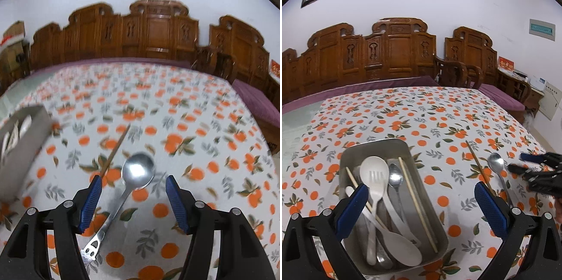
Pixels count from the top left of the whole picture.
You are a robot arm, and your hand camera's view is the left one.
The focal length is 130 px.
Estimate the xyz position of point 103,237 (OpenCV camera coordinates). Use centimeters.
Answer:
(-4.1, 11.3, 11.8)

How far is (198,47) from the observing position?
0.710 metres

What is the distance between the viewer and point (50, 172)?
0.566 feet

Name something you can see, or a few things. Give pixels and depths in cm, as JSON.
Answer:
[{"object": "metal spoon", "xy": [138, 170], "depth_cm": 16.3}, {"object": "orange-print tablecloth", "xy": [199, 129], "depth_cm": 24.3}]

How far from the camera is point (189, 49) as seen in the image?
35.19 inches

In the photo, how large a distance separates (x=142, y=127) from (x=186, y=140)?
0.268 feet

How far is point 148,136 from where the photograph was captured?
0.227m

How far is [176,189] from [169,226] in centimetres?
7.4

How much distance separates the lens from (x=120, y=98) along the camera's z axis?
0.312 m

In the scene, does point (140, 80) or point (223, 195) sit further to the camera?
point (140, 80)

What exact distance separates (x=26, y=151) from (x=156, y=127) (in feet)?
0.792

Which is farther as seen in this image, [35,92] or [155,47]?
[155,47]

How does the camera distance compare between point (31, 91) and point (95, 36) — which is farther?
point (95, 36)

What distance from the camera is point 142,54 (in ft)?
3.297

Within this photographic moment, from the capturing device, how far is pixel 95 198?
0.304ft

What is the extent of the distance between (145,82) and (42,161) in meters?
0.344

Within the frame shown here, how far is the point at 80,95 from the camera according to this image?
33.2 centimetres

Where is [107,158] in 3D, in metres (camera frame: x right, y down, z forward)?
(-0.049, 0.029, 0.194)
